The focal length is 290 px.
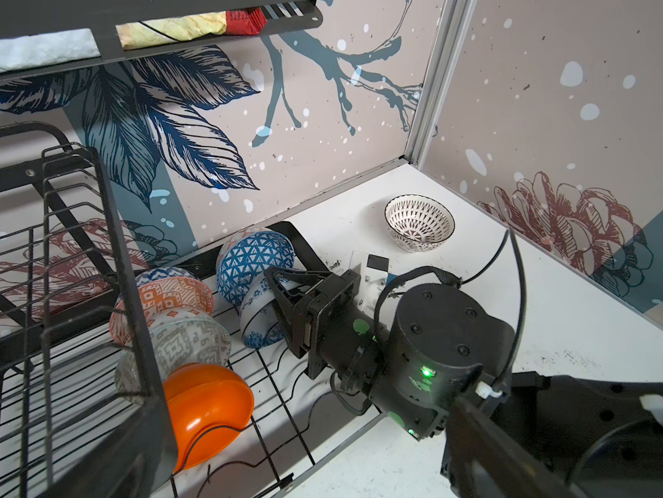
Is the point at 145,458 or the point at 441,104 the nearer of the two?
the point at 145,458

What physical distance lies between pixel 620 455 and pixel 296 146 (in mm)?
525

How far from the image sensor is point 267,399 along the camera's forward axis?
0.34 meters

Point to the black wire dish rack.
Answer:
(285, 410)

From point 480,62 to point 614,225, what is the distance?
13.92 inches

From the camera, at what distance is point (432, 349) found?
0.578 feet

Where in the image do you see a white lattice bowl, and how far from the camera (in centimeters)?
[419, 221], 55.9 centimeters

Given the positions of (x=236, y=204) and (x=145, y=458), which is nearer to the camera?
(x=145, y=458)

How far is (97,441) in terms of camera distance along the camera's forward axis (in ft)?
1.00

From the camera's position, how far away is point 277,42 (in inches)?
16.52

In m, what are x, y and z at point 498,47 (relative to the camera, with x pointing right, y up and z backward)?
(0.297, 0.339, -0.553)

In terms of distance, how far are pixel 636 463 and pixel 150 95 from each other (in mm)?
514

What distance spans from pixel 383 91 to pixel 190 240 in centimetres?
47.4

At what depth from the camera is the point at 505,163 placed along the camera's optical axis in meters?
0.63

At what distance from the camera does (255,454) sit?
0.32 m

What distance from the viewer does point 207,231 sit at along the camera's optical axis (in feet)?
1.71

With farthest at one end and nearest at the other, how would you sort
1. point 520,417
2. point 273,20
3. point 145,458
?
point 273,20 → point 520,417 → point 145,458

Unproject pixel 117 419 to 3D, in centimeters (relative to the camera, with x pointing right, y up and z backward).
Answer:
(-25.3, -18.9, -32.1)

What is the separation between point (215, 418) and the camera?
30.0 cm
